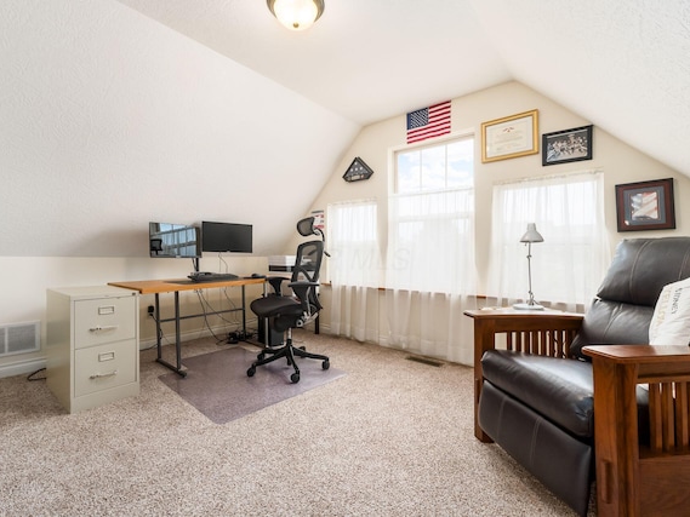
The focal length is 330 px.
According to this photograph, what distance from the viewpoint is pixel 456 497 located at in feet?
4.41

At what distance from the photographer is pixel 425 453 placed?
164 cm

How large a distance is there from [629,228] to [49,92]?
12.5 ft

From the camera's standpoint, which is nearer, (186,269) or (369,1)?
(369,1)

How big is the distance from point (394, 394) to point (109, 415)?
1.83 m

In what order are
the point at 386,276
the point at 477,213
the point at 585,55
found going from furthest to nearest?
the point at 386,276 > the point at 477,213 > the point at 585,55

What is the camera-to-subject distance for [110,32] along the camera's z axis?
6.11 feet

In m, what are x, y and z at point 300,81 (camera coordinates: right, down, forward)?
(-0.38, -1.47, 2.71)

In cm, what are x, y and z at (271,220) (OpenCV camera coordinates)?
(-94, -47, 407)

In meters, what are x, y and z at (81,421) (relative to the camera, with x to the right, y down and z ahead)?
(-1.55, 0.96, 1.86)

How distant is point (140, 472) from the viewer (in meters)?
1.44

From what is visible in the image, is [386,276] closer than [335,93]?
No

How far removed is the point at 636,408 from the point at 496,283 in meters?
1.73

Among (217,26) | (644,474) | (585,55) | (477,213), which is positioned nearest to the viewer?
(644,474)

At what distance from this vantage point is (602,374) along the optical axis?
3.68ft

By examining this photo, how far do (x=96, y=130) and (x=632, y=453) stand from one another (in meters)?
3.29

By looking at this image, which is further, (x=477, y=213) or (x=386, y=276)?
(x=386, y=276)

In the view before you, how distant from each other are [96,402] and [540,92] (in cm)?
388

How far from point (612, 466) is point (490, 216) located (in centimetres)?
206

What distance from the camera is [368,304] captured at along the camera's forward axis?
12.0 ft

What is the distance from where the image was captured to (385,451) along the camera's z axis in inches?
65.1

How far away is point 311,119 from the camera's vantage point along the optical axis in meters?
3.23

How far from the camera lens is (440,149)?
126 inches
